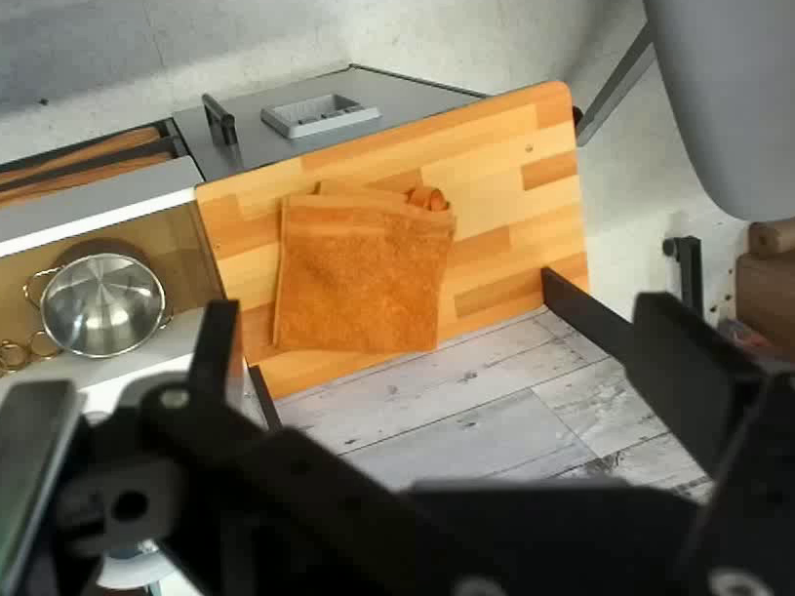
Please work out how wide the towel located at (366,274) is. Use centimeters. 17
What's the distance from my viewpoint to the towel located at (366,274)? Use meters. 0.73
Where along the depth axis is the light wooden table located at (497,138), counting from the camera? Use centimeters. 73
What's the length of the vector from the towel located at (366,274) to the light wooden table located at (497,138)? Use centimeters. 19
